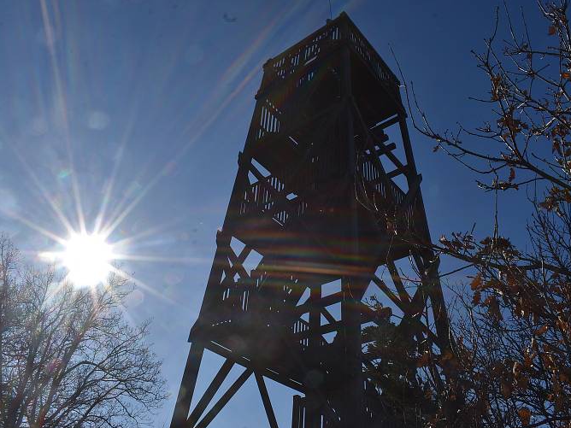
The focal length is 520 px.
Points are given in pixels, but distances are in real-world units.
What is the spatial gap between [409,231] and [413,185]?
6.83 meters

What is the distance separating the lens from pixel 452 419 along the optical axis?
4.58 meters

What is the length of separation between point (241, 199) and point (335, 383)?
4.31 m

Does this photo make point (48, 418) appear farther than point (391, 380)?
Yes

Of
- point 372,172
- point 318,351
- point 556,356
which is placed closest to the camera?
point 556,356

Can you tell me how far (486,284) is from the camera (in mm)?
3787

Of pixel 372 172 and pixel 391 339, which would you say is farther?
pixel 372 172

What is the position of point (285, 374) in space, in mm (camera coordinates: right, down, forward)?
(9, 2717, 8797)

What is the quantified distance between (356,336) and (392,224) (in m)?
3.48

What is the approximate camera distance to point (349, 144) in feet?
30.3

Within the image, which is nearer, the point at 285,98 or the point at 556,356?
the point at 556,356

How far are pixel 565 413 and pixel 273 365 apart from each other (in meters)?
5.03

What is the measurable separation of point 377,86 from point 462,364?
324 inches

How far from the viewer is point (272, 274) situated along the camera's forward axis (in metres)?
9.04

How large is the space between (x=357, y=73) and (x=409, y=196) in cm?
328

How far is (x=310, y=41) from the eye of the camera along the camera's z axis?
467 inches

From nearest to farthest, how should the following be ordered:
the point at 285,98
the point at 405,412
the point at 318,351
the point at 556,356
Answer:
the point at 556,356, the point at 405,412, the point at 318,351, the point at 285,98

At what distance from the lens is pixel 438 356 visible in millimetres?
5342

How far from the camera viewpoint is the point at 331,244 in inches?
338

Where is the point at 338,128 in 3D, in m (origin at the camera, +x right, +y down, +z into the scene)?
(1.02, -1.66, 10.04)

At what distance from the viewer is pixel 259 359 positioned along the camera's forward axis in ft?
27.2

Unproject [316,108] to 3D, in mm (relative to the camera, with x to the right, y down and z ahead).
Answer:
(729, -2475, 12106)

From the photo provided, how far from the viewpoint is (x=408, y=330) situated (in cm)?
810
